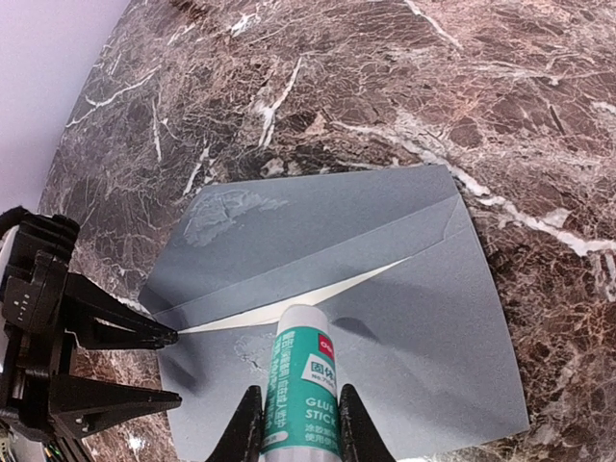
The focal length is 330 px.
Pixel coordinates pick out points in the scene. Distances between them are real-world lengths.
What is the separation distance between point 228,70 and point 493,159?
0.680 ft

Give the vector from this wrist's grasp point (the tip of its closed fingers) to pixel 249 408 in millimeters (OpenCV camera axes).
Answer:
(-13, -6, -16)

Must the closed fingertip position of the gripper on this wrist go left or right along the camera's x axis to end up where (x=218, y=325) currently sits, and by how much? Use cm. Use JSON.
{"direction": "left", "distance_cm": 5.0}

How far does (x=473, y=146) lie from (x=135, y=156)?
0.932 ft

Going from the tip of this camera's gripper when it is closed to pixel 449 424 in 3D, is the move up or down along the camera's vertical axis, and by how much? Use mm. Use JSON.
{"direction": "down", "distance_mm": 34}

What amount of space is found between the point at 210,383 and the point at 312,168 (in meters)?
0.145

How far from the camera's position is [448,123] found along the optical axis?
0.148 meters

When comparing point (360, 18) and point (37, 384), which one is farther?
point (360, 18)

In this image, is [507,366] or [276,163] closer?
[507,366]

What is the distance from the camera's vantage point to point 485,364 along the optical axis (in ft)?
0.389

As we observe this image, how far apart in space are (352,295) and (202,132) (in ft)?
0.554

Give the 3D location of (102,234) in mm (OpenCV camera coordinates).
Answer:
(-197, 3, 291)

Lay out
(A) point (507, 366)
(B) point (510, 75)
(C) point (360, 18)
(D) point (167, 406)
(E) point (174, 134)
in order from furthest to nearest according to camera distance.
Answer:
(E) point (174, 134) > (C) point (360, 18) > (D) point (167, 406) > (B) point (510, 75) > (A) point (507, 366)

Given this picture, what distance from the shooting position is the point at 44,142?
0.458 m

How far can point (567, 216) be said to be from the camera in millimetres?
112

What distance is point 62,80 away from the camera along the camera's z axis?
45.0 cm

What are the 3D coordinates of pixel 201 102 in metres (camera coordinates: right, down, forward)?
(-0.080, -0.106, 0.249)

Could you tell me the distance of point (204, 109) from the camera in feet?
0.804

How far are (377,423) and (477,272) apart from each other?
3.28 inches

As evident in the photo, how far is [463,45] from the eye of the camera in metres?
0.150

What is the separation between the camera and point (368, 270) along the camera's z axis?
0.154m

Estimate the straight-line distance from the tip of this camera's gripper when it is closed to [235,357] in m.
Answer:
0.098

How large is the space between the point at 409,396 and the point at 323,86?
0.179m

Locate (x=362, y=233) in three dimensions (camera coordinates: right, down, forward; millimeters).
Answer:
(31, 1, 160)

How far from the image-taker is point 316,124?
0.187 metres

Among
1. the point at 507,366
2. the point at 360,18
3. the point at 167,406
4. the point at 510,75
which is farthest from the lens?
the point at 360,18
